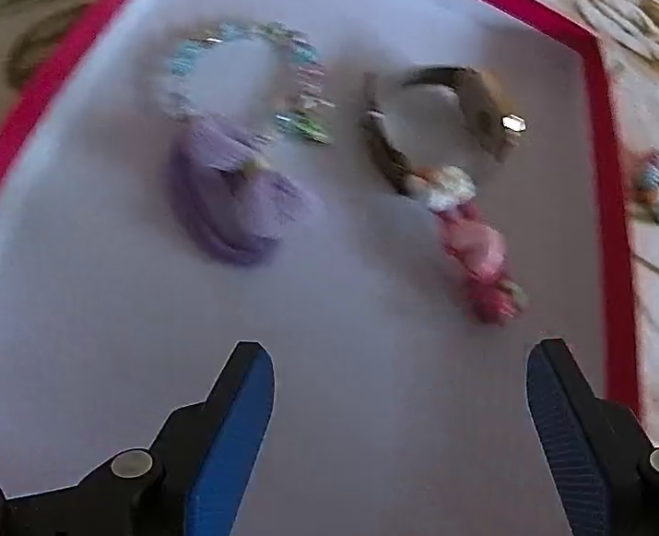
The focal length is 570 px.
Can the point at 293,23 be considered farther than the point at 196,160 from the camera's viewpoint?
Yes

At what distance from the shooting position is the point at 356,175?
20.5 cm

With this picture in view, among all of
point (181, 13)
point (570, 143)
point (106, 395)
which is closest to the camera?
point (106, 395)

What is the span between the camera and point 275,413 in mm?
163

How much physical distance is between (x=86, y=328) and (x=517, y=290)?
0.460 ft

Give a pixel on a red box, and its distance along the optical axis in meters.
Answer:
[610,168], 0.222 meters

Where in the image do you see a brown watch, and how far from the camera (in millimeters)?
[474, 115], 225 millimeters

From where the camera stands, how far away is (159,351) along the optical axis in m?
0.16

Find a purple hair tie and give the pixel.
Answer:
(235, 204)

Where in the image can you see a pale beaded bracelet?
(241,78)

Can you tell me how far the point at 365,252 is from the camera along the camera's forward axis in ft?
0.64

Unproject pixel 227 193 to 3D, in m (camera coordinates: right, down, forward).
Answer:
(-0.032, -0.022, 0.173)

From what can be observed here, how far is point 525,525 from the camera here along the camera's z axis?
0.548 ft

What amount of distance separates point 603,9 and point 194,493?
35.4 cm

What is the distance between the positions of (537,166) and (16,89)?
0.21 m

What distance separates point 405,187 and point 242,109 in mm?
67

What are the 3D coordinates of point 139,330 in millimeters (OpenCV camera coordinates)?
(-56, 19, 160)

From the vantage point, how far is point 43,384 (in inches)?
5.75

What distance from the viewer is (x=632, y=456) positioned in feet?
0.25

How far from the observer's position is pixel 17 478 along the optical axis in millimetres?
134

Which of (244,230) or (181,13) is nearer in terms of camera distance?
(244,230)
